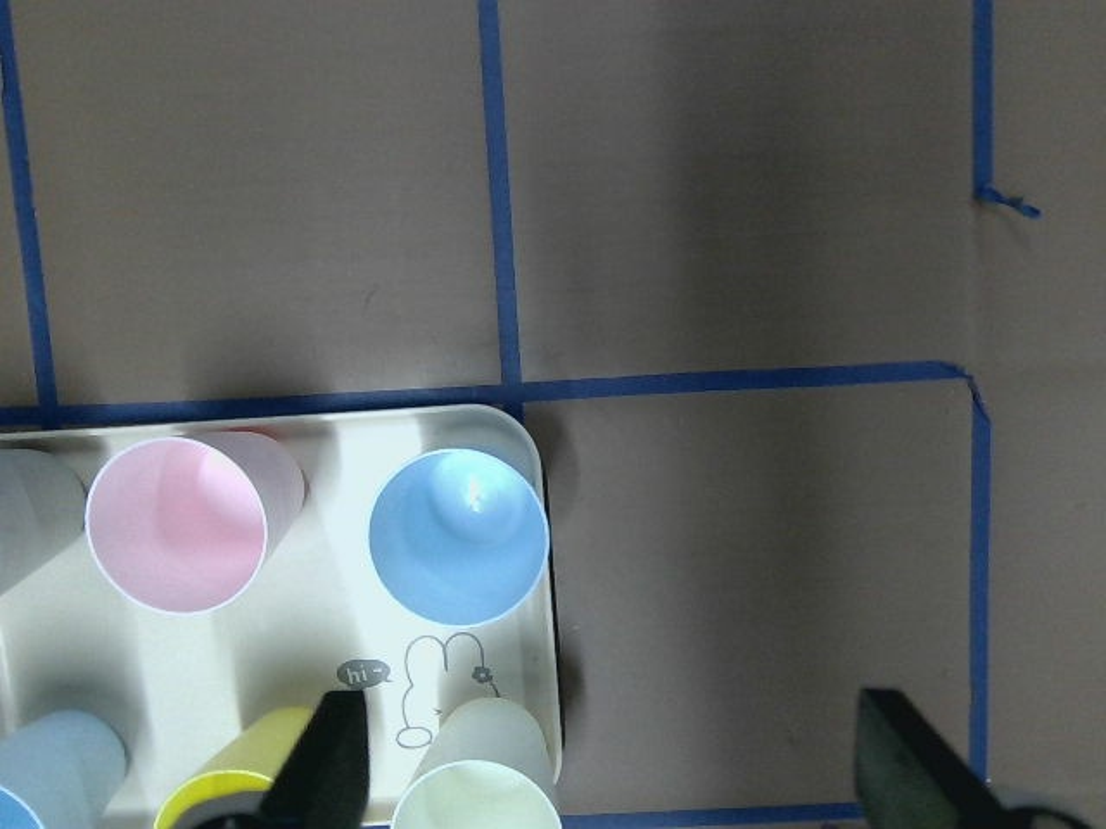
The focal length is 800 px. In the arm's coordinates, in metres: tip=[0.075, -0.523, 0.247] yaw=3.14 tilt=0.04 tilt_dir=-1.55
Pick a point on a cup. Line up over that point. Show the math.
Cup: at (458, 527)
Where the gripper would land: (586, 491)
Gap right in the picture ≈ -0.066 m
Gap up in the picture ≈ -0.017 m
Picture right, in the arm's axes = (cos(yaw), sin(yaw)) = (cos(3.14), sin(3.14)) = (-1.000, 0.002)
Picture up, in the arm's axes = (-sin(yaw), cos(yaw)) = (-0.002, -1.000)
Move = gap right × picture right + gap up × picture up = -0.066 × (-1.000, 0.002) + (-0.017) × (-0.002, -1.000) = (0.066, 0.017) m
Target = tip + move = (0.075, -0.523) + (0.066, 0.017) = (0.141, -0.506) m
Length of the move = √(0.066² + 0.017²) = 0.068 m
Lined up to begin with (within 0.02 m)? 0.068 ≥ 0.02, so no
